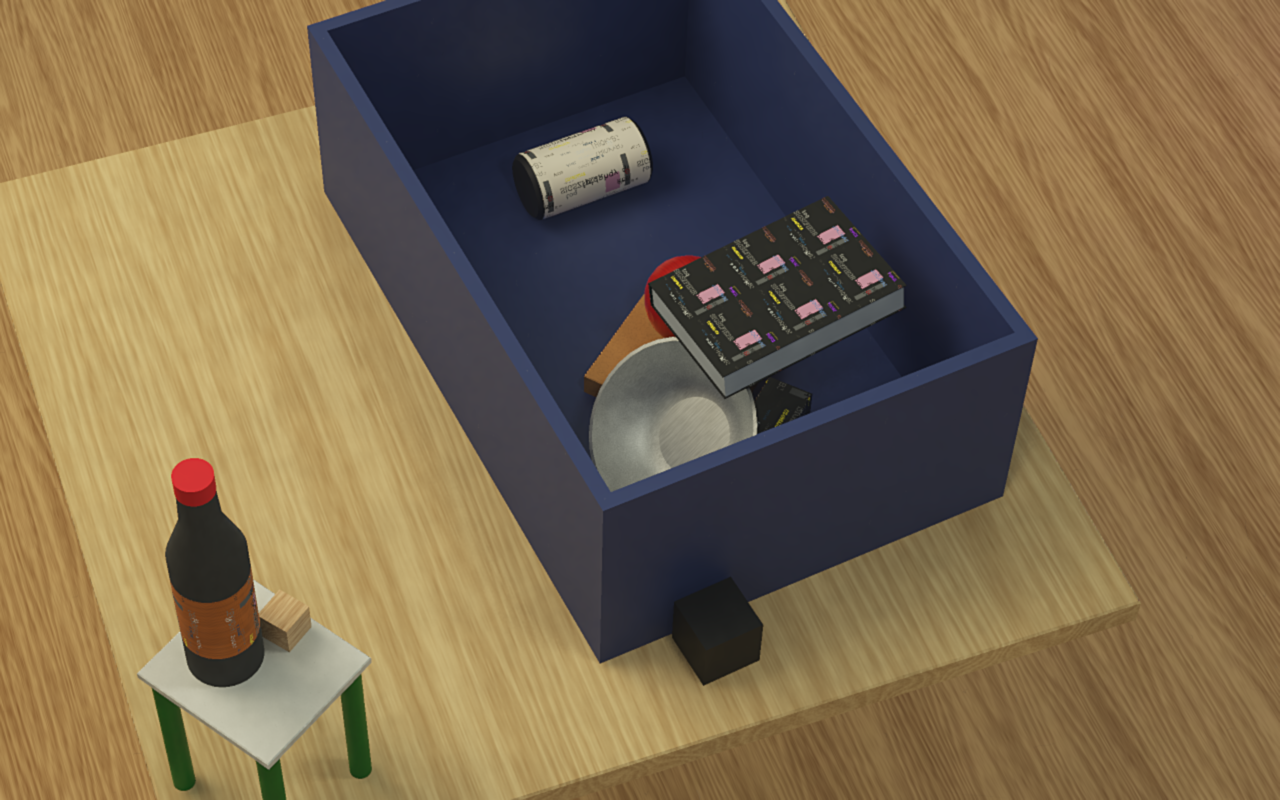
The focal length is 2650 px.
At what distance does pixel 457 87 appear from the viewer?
2524 millimetres

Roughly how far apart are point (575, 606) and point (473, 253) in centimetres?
42.7

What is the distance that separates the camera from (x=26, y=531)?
3063 mm

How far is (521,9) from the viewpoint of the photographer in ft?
8.159

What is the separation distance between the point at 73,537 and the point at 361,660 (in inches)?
43.78

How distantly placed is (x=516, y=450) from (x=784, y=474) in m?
0.239

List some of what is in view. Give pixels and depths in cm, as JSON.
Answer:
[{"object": "cube", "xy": [284, 620], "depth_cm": 202.6}, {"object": "can", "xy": [582, 168], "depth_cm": 250.8}]

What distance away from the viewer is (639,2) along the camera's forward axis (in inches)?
100.66

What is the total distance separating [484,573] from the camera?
7.521 feet

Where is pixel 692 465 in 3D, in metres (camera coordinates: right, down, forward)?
(0.041, 0.052, 2.095)

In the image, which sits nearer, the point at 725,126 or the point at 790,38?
the point at 790,38

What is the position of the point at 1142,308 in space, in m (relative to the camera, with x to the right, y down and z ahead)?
(0.628, -0.114, 3.313)

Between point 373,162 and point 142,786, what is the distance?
86.5 centimetres

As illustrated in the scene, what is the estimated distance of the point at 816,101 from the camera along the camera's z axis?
239.2 centimetres

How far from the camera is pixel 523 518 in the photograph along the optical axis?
90.61 inches

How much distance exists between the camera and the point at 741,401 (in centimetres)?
228.0

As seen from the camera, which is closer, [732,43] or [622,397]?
[622,397]

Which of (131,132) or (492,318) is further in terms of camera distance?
(131,132)
